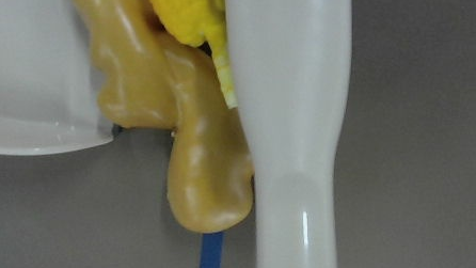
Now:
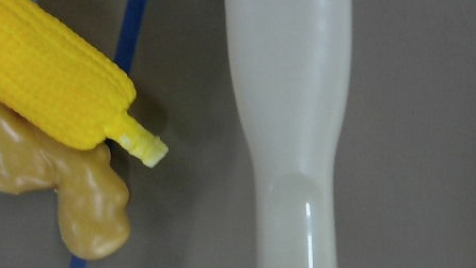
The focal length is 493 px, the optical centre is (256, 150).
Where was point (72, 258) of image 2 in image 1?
[201, 243]
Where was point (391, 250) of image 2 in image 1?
out of view
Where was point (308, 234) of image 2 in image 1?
moved
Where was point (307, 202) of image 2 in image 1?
moved
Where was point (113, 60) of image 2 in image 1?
out of view
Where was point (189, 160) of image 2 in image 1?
hidden
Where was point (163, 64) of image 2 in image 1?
out of view
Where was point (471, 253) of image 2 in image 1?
out of view
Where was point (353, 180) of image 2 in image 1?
out of view
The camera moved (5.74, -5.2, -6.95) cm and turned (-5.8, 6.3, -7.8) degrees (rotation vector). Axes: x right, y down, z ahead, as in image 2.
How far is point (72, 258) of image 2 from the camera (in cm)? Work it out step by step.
Match in image 1: (201, 243)
Lens distortion: small
Without the rotation = (201, 243) rotated by (5.8, -6.3, 7.8) degrees = (138, 181)
Disparity in y = 181 - 258 = -77 px
Pixels from centre = 181 - 150 = 31 px
Depth = (focal length * move down - pixels from centre * move ahead) / disparity = (493 * (-5.2) - 31 * (-6.95)) / (-77) = (-2563.6 - (-215.45)) / (-77) = -2348.15 / (-77) = 30.5 cm
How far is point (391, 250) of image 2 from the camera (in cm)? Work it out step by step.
Match in image 1: out of view, so can't triangulate
Estimated depth ~ 29.7 cm
